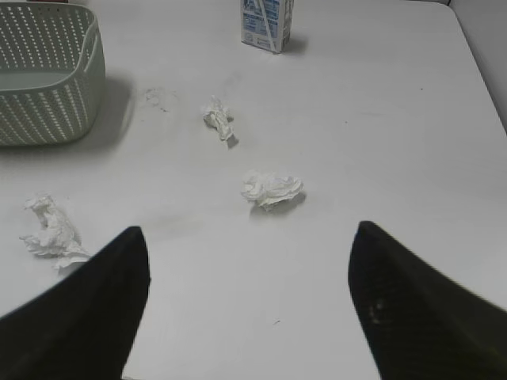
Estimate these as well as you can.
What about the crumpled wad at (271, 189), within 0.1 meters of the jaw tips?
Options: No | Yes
No
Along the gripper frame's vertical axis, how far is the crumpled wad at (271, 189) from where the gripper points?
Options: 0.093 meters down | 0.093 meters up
0.093 meters down
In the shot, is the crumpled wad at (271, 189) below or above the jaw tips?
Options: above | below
above
